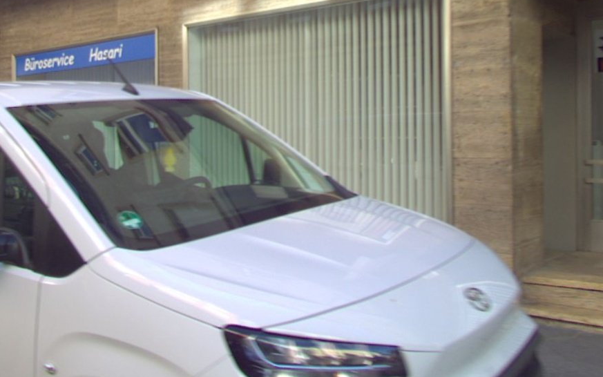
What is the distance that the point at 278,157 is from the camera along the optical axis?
3.36 m

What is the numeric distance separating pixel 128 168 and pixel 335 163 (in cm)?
128

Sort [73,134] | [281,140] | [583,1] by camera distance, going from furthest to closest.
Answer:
[583,1] → [281,140] → [73,134]

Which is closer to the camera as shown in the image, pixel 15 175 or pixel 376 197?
pixel 376 197

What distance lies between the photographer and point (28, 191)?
11.8 feet

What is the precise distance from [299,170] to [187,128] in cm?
62

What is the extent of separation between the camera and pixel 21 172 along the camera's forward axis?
349cm

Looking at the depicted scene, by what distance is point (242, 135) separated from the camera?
10.7 ft

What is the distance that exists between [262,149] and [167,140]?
0.56 meters

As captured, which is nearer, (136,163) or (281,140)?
(136,163)

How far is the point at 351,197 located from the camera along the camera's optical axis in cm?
305

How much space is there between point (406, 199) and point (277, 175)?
60 centimetres

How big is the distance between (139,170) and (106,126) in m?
0.24

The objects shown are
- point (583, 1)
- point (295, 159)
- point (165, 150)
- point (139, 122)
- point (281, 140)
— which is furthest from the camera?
point (583, 1)

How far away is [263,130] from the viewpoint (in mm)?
3373

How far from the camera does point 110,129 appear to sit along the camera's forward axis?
261cm

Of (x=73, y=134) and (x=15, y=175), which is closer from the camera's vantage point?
(x=73, y=134)

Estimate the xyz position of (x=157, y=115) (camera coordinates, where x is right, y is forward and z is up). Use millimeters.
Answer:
(-602, 2788, 295)

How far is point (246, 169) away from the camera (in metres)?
2.88

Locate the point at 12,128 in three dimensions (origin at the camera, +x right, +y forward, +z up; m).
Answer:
(-1.01, 2.30, 0.20)

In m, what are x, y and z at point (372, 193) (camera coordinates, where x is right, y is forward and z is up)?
(0.31, 3.16, -0.02)

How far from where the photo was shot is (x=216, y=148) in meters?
2.96

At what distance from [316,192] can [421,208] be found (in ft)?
1.45
